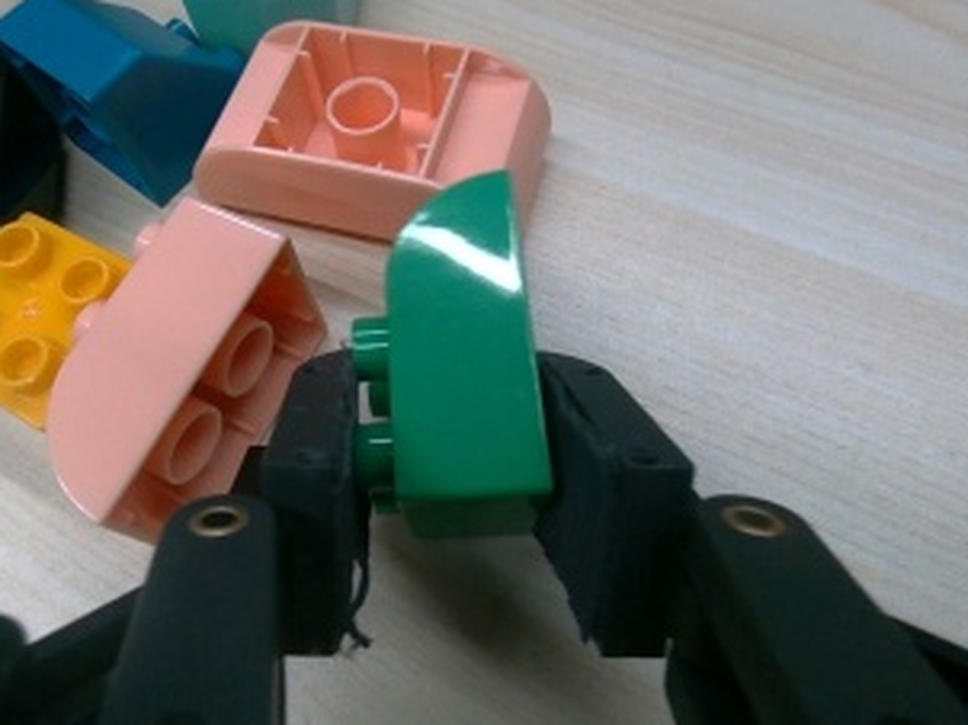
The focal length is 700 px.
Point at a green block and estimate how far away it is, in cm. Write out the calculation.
Pixel: (450, 457)
Edges: (419, 212), (462, 533)
Apparent size = sqrt((462 - 419)**2 + (533 - 212)**2) = 324 px
Physical size ~ 4.1 cm
Distance from the camera = focal length * physical size / apparent size = 700 * 4.1 / 324 = 8.9 cm
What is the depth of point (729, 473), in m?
0.11
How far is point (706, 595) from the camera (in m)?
0.06
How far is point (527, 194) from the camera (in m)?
0.13
